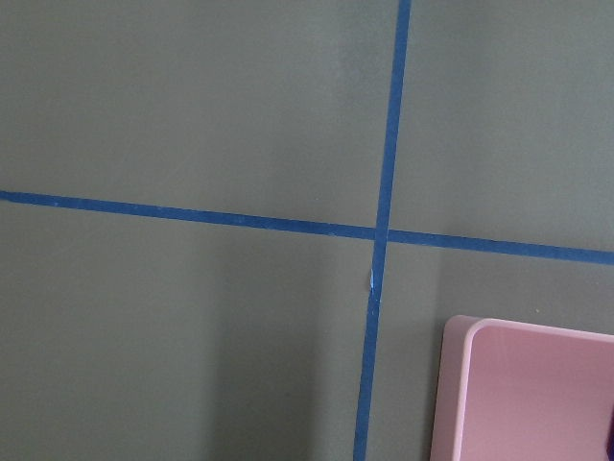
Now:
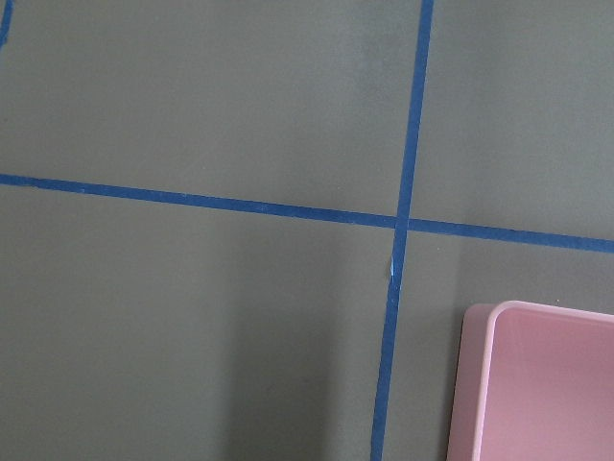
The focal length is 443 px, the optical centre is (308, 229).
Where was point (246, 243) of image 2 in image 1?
[224, 256]
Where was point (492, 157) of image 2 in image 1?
[471, 166]
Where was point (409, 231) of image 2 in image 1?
[388, 243]
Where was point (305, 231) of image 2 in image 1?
[284, 244]
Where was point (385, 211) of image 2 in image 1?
[363, 223]
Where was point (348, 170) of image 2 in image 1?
[327, 181]
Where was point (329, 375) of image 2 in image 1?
[310, 389]
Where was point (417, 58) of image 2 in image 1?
[395, 66]
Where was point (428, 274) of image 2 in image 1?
[408, 285]
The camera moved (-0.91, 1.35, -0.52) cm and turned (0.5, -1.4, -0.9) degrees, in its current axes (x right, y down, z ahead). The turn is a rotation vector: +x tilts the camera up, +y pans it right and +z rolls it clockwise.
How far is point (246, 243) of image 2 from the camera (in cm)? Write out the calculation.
In image 1: (224, 256)
Lens distortion: small
Without the rotation = (224, 256) rotated by (-0.5, 1.4, 0.9) degrees = (235, 259)
Disparity in y = 259 - 243 = 16 px
Pixels from centre = 259 - 229 = 30 px
Depth = (focal length × move down - pixels from centre × move ahead) / disparity = (443 × 1.35 - 30 × (-0.52)) / 16 = (598.05 - (-15.6)) / 16 = 613.65 / 16 = 38.4 cm
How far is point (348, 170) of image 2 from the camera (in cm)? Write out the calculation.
In image 1: (327, 181)
Lens distortion: small
Without the rotation = (327, 181) rotated by (-0.5, 1.4, 0.9) degrees = (339, 185)
Disparity in y = 185 - 170 = 15 px
Pixels from centre = 185 - 229 = -44 px
Depth = (focal length × move down - pixels from centre × move ahead) / disparity = (443 × 1.35 - (-44) × (-0.52)) / 15 = (598.05 - 22.88) / 15 = 575.17 / 15 = 38.3 cm
